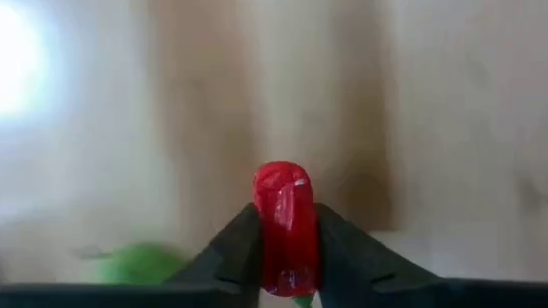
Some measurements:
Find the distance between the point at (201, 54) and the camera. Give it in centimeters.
It's about 12 centimeters away.
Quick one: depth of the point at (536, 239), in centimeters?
That's 11 centimeters.
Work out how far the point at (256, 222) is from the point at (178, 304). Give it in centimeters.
About 5 centimeters.
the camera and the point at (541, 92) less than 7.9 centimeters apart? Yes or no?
No.
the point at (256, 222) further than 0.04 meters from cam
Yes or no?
Yes.
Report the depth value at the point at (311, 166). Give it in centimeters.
Close to 12 centimeters.
